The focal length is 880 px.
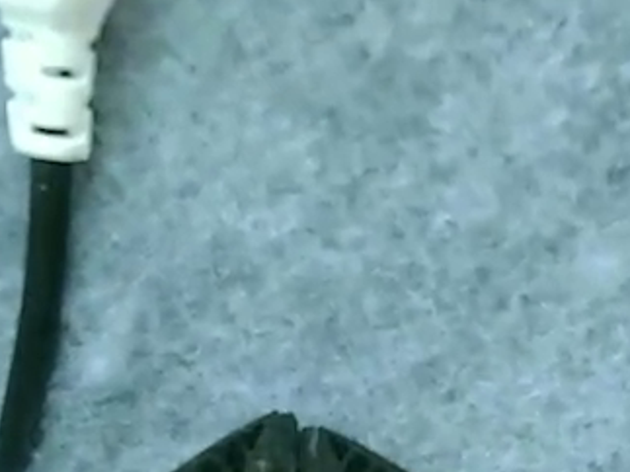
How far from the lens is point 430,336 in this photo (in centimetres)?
12.2

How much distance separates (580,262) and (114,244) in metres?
0.065

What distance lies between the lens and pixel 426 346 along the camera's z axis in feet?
0.402

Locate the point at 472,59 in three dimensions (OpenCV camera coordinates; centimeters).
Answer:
(2.1, -2.3, 11.4)

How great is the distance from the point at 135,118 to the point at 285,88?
0.021 m

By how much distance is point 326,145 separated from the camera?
0.392 feet

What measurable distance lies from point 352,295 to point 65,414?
47 millimetres

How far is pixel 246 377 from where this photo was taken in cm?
12.7

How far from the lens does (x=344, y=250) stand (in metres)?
0.122

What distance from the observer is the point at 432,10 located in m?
0.114

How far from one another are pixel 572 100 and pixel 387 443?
55 mm

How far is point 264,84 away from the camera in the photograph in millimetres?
119

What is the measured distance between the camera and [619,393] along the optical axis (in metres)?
0.119

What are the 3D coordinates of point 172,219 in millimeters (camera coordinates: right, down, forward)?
(-20, -2, 125)

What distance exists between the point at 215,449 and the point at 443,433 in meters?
0.033

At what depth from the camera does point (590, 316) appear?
0.387 feet

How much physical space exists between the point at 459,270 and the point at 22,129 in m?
0.060

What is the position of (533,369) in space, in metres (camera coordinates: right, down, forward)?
(0.031, 0.019, 0.121)
